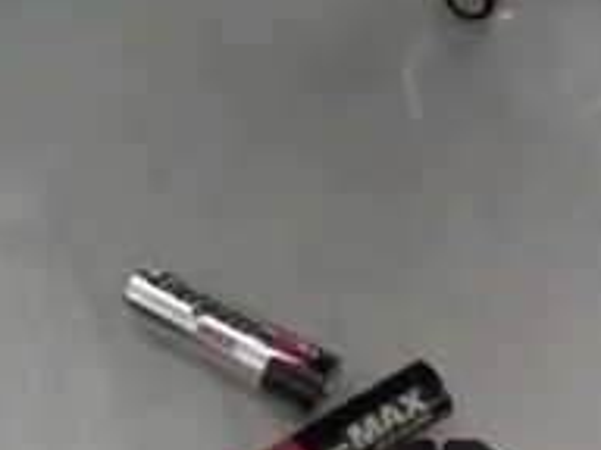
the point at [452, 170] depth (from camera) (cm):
25.9
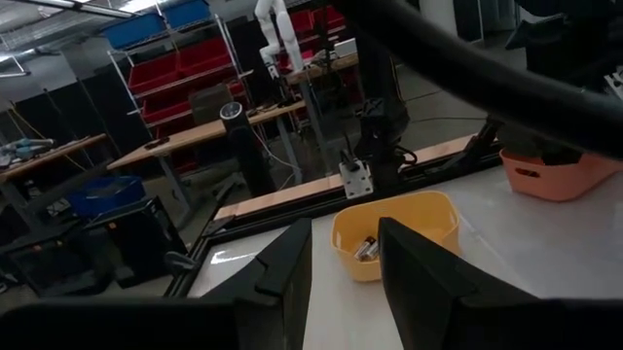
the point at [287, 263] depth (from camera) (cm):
7.1
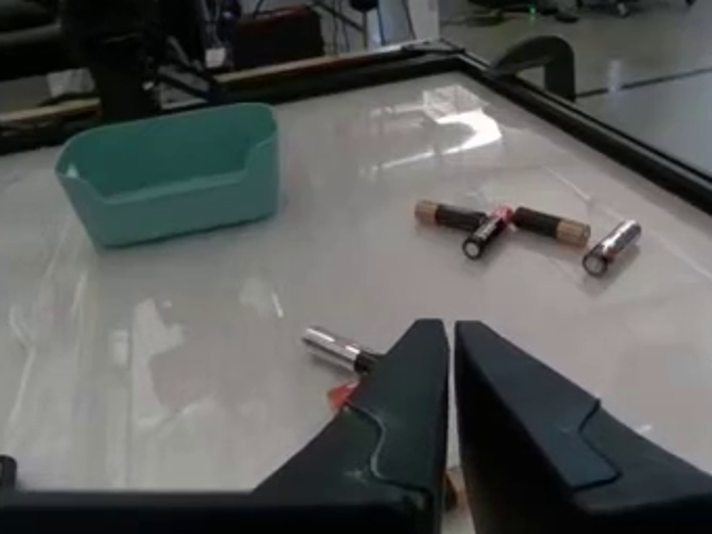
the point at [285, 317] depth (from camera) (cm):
38.6
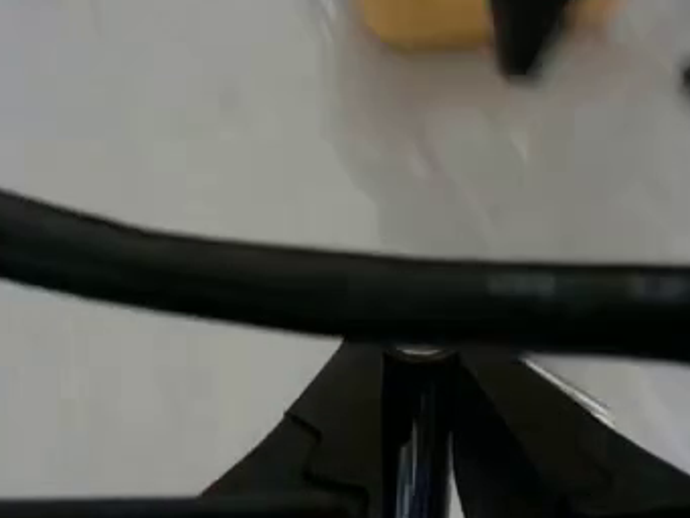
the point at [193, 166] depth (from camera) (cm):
29.1
